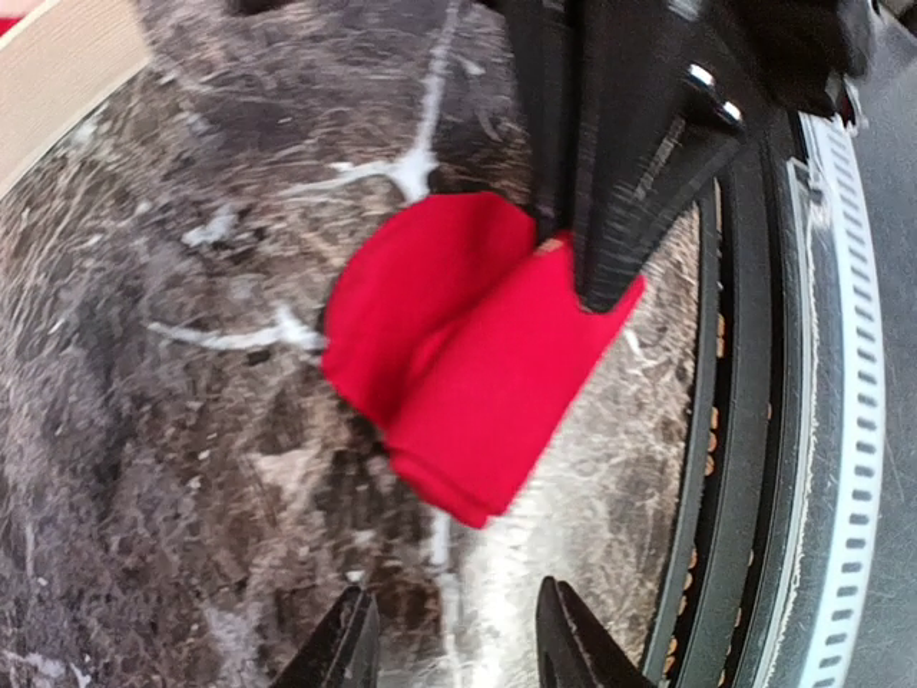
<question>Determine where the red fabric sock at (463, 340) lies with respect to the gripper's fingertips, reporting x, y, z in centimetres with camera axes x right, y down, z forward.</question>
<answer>[0.2, -5.3, 1.8]</answer>
